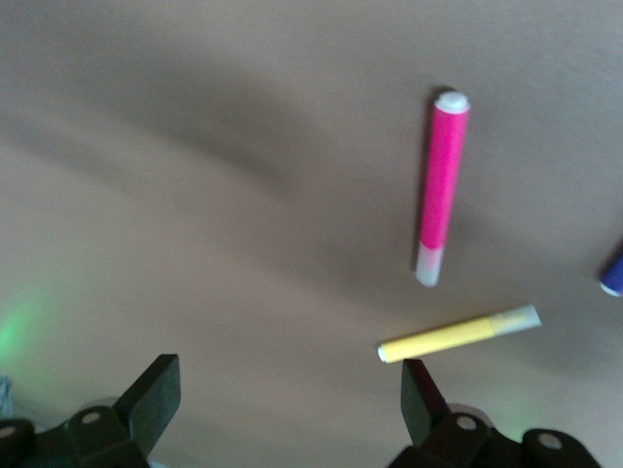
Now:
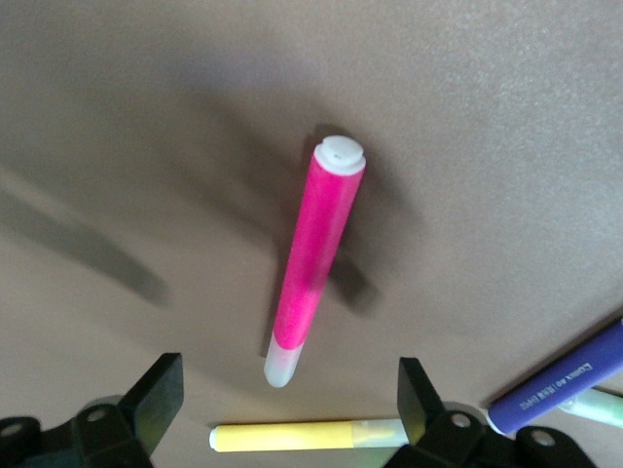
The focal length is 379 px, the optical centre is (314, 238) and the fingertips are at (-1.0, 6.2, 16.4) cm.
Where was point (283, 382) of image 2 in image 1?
[431, 283]
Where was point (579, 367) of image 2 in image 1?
out of view
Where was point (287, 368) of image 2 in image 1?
[435, 266]
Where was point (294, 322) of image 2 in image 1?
[436, 226]
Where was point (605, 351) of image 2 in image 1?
out of view
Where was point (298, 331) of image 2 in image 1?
[440, 232]
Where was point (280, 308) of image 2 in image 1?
[424, 217]
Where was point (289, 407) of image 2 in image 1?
[435, 312]
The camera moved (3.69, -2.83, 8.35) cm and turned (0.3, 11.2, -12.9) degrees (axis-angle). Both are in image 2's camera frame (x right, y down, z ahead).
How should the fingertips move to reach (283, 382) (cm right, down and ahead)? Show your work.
Same point in image 1: (431, 283)
Lens distortion: small
Corrected for the turn = (431, 283) rotated by (-0.3, -11.2, 12.9) degrees = (342, 299)
Disparity in y = 299 - 382 = -83 px
Pixels from centre = 299 - 238 = 61 px
Depth = (focal length * move down - pixels from centre * move ahead) / disparity = (379 * (-2.83) - 61 * 8.35) / (-83) = (-1072.57 - 509.35) / (-83) = -1581.92 / (-83) = 19.1 cm
Right of the camera = (x - centre x) * depth / focal length = (283 - 314) * 19.1 / 379 = -1.6 cm
Down from the camera = (y - centre y) * depth / focal length = (382 - 238) * 19.1 / 379 = 7.3 cm
Offset = (right, down, depth) - fingertips = (-1.6, 7.3, 19.1) - (-1.0, 6.2, 16.4) = (-0.6, 1.1, 2.7) cm
Between the fingers? no
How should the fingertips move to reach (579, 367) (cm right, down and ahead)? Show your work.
Same point in image 1: out of view, so can't triangulate
Depth by eye ≈ 16.6 cm
Right of the camera ≈ 11.8 cm
Down from the camera ≈ 5.7 cm
Offset = (right, down, depth) - fingertips = (11.8, 5.7, 16.6) - (-1.0, 6.2, 16.4) = (12.8, -0.5, 0.2) cm
Between the fingers? no
